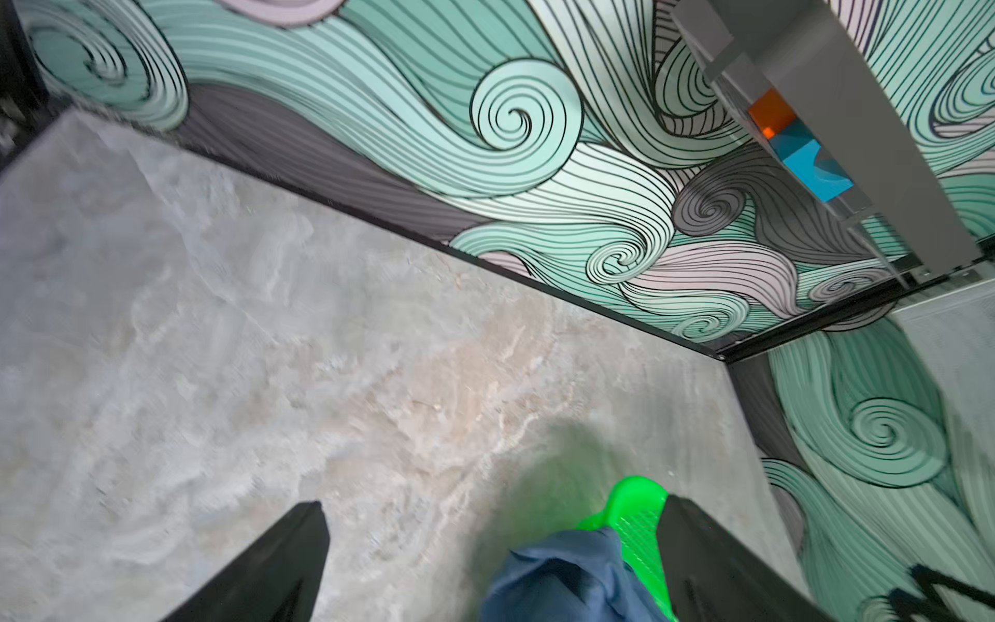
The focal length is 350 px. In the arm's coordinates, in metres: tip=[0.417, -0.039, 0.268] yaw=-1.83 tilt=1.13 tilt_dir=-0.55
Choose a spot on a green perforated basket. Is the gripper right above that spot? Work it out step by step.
Green perforated basket: at (637, 497)
Going straight down, the gripper lands at: (324, 542)
Offset right in the picture: about 0.313 m
Offset up in the picture: about 0.043 m
Picture right, in the arm's axes = (cos(yaw), sin(yaw)) = (cos(-1.83), sin(-1.83)) = (-0.256, -0.967)
Picture up, in the arm's axes = (-sin(yaw), cos(yaw)) = (0.967, -0.256)
Move = offset right * picture right + offset up * picture up = 0.313 * (-0.256, -0.967) + 0.043 * (0.967, -0.256) = (-0.039, -0.314) m
Target = tip + move = (0.417, -0.039) + (-0.039, -0.314) = (0.378, -0.353) m
Distance to move = sqrt((-0.039)^2 + (-0.314)^2) = 0.316 m
Lined up (within 0.02 m)? 0.316 >= 0.02, so no
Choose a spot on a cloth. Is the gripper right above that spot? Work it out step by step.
Cloth: at (568, 577)
Going straight down, the gripper lands at: (324, 542)
Offset right in the picture: about 0.195 m
Offset up in the picture: about -0.024 m
Picture right, in the arm's axes = (cos(yaw), sin(yaw)) = (cos(-1.83), sin(-1.83)) = (-0.256, -0.967)
Picture up, in the arm's axes = (-sin(yaw), cos(yaw)) = (0.967, -0.256)
Move = offset right * picture right + offset up * picture up = 0.195 * (-0.256, -0.967) + (-0.024) * (0.967, -0.256) = (-0.073, -0.182) m
Target = tip + move = (0.417, -0.039) + (-0.073, -0.182) = (0.344, -0.221) m
Distance to move = sqrt((-0.073)^2 + (-0.182)^2) = 0.196 m
Lined up (within 0.02 m)? 0.196 >= 0.02, so no
